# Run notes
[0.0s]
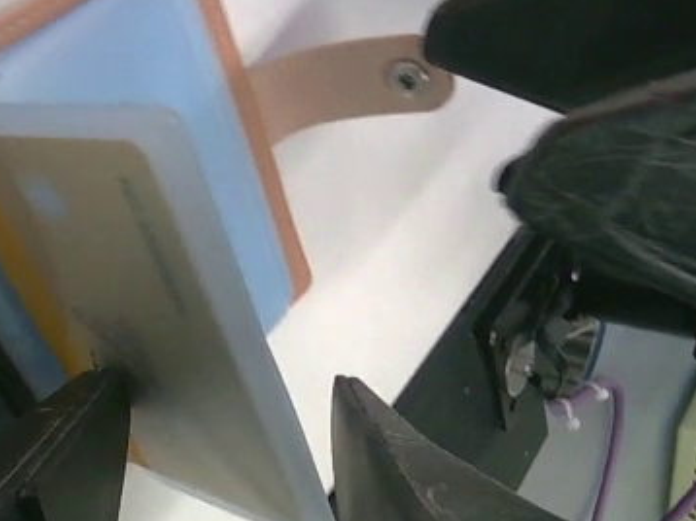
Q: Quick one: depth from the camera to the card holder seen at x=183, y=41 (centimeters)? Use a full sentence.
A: The card holder seen at x=183, y=41 has a depth from the camera of 16.7 centimeters.
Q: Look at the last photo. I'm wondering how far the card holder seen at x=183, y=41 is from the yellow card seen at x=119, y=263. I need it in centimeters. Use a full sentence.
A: The distance from the yellow card seen at x=119, y=263 to the card holder seen at x=183, y=41 is 6.1 centimeters.
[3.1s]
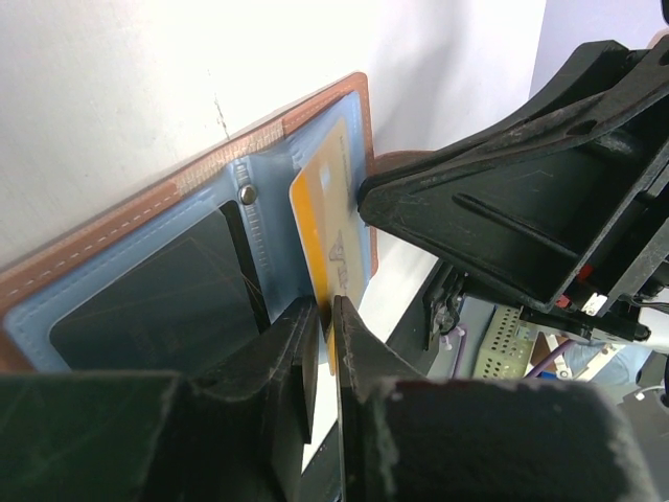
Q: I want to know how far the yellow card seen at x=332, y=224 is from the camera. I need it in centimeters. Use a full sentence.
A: In camera coordinates, the yellow card seen at x=332, y=224 has a depth of 14.8 centimeters.
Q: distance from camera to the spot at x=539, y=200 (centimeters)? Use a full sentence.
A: Looking through the camera, the spot at x=539, y=200 is about 15.4 centimeters away.
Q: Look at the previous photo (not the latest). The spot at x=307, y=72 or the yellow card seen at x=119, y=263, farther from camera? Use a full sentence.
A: Between the spot at x=307, y=72 and the yellow card seen at x=119, y=263, the more distant from the lens is the spot at x=307, y=72.
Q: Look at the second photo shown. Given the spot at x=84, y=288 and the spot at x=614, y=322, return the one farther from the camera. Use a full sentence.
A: Of the pair the spot at x=84, y=288 and the spot at x=614, y=322, the one farther out is the spot at x=614, y=322.
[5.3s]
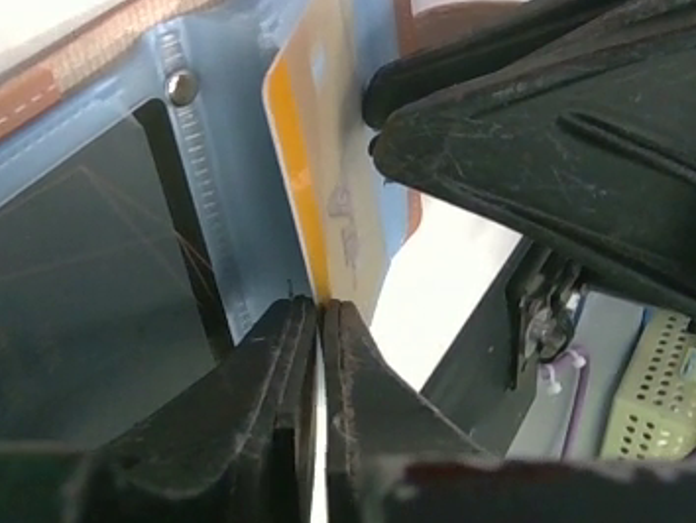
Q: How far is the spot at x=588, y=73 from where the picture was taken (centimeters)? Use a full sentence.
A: The spot at x=588, y=73 sits 14.2 centimeters from the camera.
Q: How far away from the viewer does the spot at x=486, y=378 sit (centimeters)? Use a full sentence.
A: The distance from the camera to the spot at x=486, y=378 comes out to 35.0 centimeters.
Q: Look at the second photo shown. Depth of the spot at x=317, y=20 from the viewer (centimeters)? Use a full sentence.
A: Seen from the camera, the spot at x=317, y=20 lies at a depth of 13.2 centimeters.
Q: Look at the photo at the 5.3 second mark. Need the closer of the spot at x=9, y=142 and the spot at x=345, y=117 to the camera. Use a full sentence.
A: Comparing how far the spot at x=9, y=142 and the spot at x=345, y=117 are from the camera, the nearer is the spot at x=9, y=142.
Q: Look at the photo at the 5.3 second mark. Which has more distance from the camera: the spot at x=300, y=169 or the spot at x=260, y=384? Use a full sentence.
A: Between the spot at x=260, y=384 and the spot at x=300, y=169, the object deeper in the scene is the spot at x=300, y=169.
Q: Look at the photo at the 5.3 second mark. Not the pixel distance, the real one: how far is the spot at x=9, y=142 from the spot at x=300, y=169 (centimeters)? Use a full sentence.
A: The distance of the spot at x=9, y=142 from the spot at x=300, y=169 is about 5.0 centimeters.
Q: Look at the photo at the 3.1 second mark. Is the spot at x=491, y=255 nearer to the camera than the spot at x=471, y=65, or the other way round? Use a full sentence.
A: Depth-wise, of the spot at x=471, y=65 and the spot at x=491, y=255, the nearer is the spot at x=491, y=255.
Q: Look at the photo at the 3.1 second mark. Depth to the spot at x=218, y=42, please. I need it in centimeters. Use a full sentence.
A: Relative to the camera, the spot at x=218, y=42 sits at a depth of 10.2 centimeters.
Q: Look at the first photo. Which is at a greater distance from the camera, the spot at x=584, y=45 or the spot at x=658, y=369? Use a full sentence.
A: Checking the spot at x=584, y=45 against the spot at x=658, y=369, the farther from the camera turns out to be the spot at x=658, y=369.
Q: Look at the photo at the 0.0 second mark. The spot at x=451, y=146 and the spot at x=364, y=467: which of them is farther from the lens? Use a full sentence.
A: Depth comparison of the spot at x=451, y=146 and the spot at x=364, y=467: the farther is the spot at x=451, y=146.
